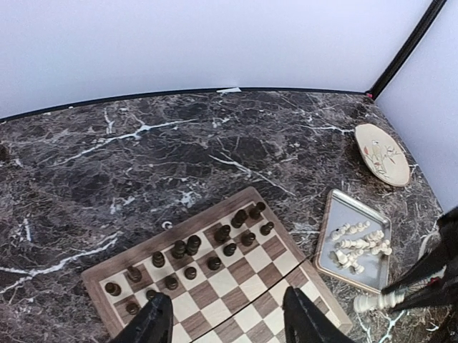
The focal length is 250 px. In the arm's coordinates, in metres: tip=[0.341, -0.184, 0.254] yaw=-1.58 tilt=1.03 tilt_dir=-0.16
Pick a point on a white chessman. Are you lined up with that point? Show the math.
White chessman: at (381, 301)
Going straight down, the gripper lands at: (181, 312)
Gap right in the image ≈ 0.174 m
Gap up in the image ≈ -0.010 m, after correcting for the viewing angle (in raw pixels, the point is above the landing spot)
Image right, in the arm's axes = (cos(yaw), sin(yaw)) = (cos(-1.58), sin(-1.58)) = (-0.009, -1.000)
Image up, in the arm's axes = (-sin(yaw), cos(yaw)) = (1.000, -0.009)
Move = gap right · image right + gap up · image up = 0.174 · (-0.009, -1.000) + (-0.010) · (1.000, -0.009) = (-0.012, -0.174) m
Target = tip + move = (0.341, -0.184) + (-0.012, -0.174) = (0.329, -0.358) m
Length of the move = √((-0.012)² + (-0.174)²) = 0.174 m
Lined up (within 0.02 m)? 0.174 ≥ 0.02, so no
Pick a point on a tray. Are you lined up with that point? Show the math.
Tray: at (344, 209)
Going straight down, the gripper lands at: (181, 312)
Gap right in the image ≈ 0.300 m
Gap up in the image ≈ 0.179 m
Image right, in the arm's axes = (cos(yaw), sin(yaw)) = (cos(-1.58), sin(-1.58)) = (-0.009, -1.000)
Image up, in the arm's axes = (-sin(yaw), cos(yaw)) = (1.000, -0.009)
Move = gap right · image right + gap up · image up = 0.300 · (-0.009, -1.000) + 0.179 · (1.000, -0.009) = (0.176, -0.302) m
Target = tip + move = (0.341, -0.184) + (0.176, -0.302) = (0.517, -0.486) m
Length of the move = √(0.176² + (-0.302)²) = 0.350 m
Lined up (within 0.02 m)? 0.350 ≥ 0.02, so no
